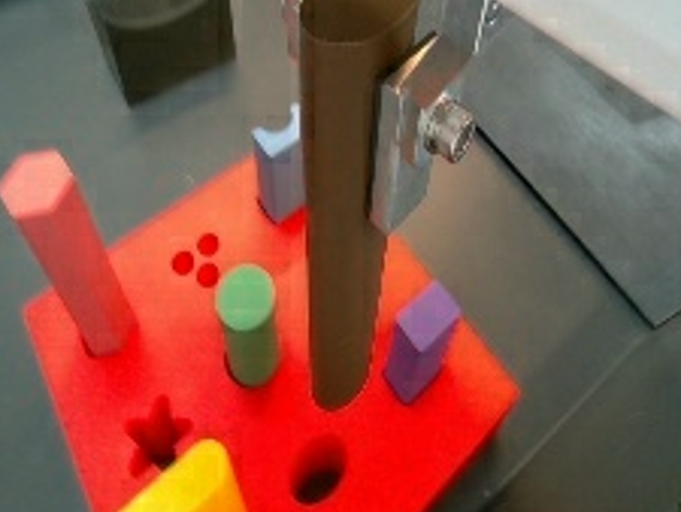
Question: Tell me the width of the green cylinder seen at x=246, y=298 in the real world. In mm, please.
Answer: 26 mm

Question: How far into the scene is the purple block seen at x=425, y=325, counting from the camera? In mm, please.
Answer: 253 mm

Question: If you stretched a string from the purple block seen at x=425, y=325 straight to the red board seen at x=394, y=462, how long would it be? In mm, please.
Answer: 64 mm

